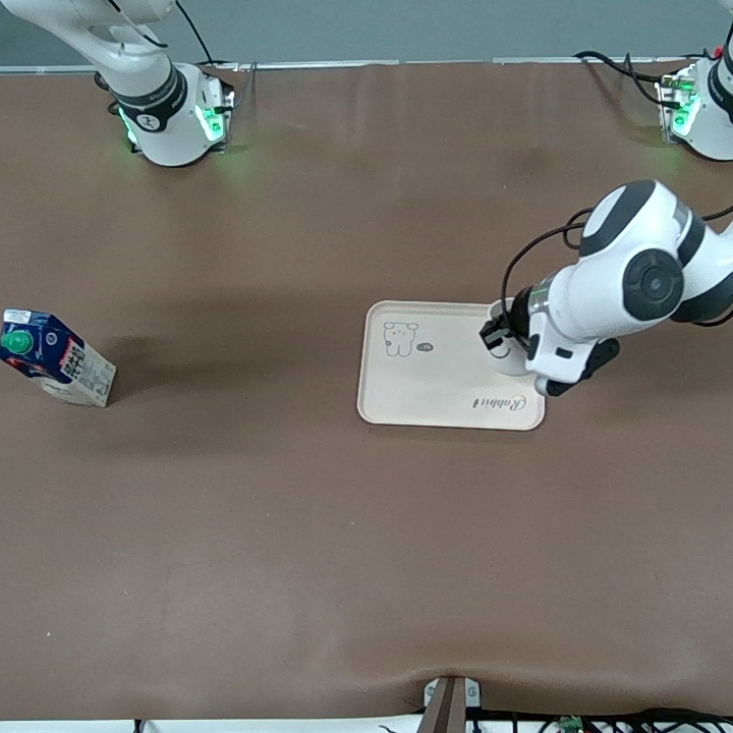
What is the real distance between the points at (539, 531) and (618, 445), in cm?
19.1
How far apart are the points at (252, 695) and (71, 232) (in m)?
0.871
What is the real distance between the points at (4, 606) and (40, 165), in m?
0.803
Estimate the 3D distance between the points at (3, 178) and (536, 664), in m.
1.294
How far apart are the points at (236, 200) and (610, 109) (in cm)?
73.8
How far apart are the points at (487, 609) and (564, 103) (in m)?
0.945
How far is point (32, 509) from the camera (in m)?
1.063
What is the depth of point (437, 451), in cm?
108.1
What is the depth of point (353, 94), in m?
1.327
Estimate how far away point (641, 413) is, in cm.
109.9
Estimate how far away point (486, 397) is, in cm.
110.9
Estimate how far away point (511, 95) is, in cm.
131.3
